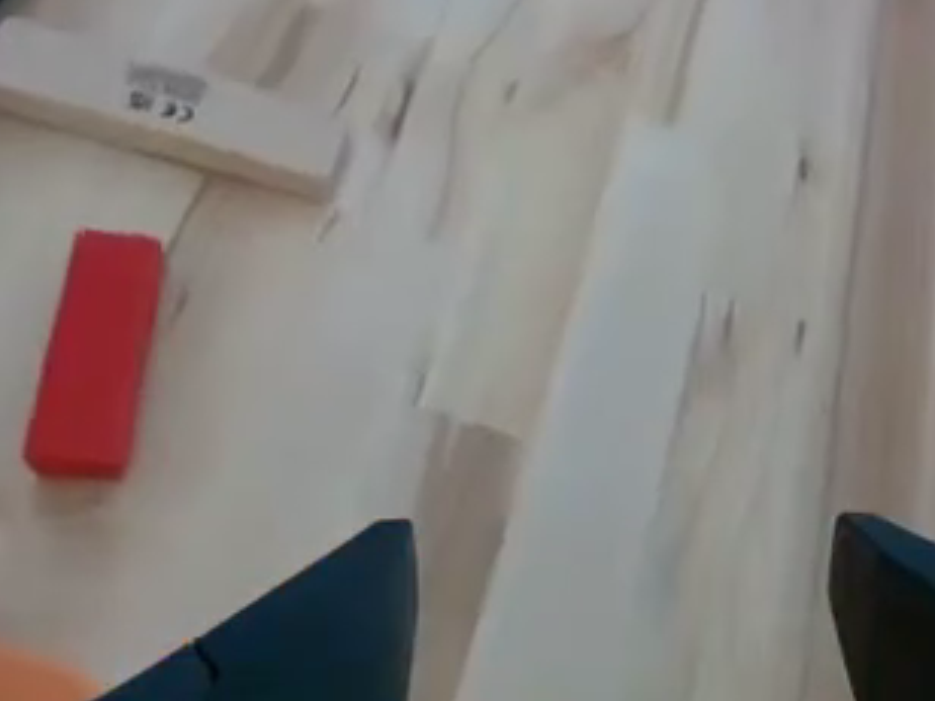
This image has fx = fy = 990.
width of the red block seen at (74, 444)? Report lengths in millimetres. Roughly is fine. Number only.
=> 26
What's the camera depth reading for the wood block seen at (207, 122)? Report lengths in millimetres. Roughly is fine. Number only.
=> 327
